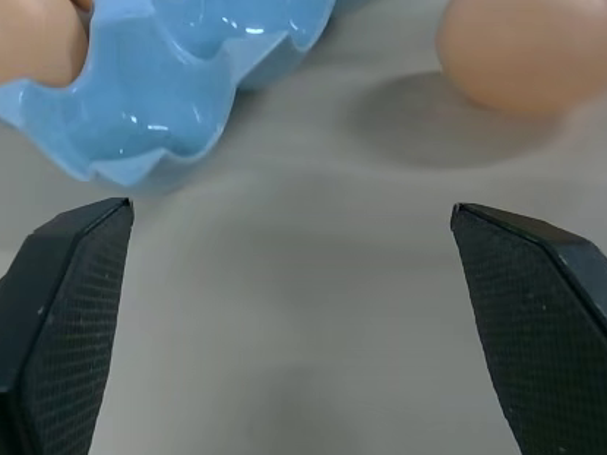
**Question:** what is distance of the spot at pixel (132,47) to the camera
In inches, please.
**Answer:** about 6.0in

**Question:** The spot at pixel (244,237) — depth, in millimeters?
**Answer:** about 148mm

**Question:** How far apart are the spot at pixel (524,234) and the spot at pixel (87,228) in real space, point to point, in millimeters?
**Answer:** about 62mm

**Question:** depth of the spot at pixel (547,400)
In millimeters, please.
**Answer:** about 77mm

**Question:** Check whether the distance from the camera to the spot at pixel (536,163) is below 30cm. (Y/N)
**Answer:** Y

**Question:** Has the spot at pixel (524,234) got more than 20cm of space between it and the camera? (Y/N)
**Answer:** N

